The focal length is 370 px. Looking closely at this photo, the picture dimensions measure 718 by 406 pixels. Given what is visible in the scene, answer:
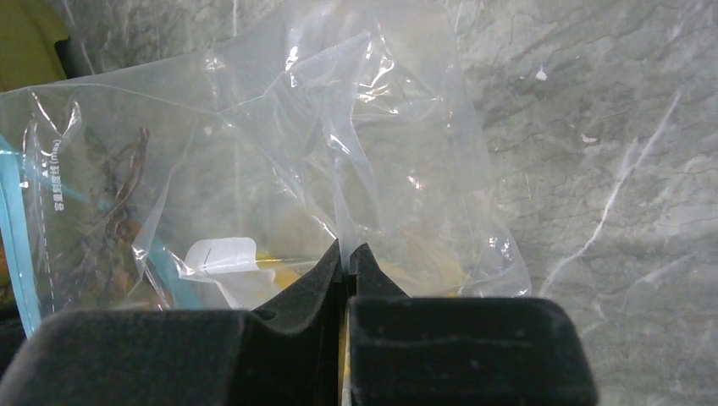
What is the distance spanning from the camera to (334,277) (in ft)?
0.34

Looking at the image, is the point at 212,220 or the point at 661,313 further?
the point at 212,220

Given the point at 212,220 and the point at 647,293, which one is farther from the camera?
the point at 212,220

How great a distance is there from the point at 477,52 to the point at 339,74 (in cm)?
6.9

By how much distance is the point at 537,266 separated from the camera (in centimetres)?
19.5

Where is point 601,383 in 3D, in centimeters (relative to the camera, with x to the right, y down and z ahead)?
(13.0, 10.0, 19.9)

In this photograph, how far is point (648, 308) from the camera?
0.18 metres

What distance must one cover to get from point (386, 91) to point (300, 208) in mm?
91

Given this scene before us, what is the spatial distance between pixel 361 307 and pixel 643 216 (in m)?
0.18

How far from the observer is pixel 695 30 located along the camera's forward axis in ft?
0.45

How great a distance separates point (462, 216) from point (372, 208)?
0.05m

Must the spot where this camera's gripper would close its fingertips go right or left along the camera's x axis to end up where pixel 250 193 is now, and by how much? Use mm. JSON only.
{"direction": "left", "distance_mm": 71}

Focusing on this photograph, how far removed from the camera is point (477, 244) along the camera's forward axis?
194 millimetres

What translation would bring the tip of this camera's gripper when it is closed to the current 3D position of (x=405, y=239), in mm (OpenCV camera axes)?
(27, 3, 53)

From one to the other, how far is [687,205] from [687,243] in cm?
1.8

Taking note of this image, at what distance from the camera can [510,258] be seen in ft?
0.64

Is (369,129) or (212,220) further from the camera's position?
(212,220)

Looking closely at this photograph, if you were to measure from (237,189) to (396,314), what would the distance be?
23.2 centimetres

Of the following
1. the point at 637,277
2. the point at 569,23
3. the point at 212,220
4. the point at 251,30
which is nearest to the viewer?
the point at 569,23

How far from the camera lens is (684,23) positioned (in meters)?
0.14

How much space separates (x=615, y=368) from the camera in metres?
0.19

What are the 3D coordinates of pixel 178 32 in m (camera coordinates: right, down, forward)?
(-0.131, -0.118, 0.254)

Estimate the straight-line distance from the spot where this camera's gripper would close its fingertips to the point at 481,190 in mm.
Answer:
78

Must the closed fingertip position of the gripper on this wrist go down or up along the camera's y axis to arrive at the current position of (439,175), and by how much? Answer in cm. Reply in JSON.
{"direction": "up", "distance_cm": 3.2}

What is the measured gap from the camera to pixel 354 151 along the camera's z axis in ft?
0.64

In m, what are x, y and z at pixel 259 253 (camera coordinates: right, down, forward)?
(-0.072, 0.035, 0.248)

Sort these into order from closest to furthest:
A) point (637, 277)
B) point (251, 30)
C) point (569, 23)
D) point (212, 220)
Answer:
point (569, 23), point (637, 277), point (251, 30), point (212, 220)
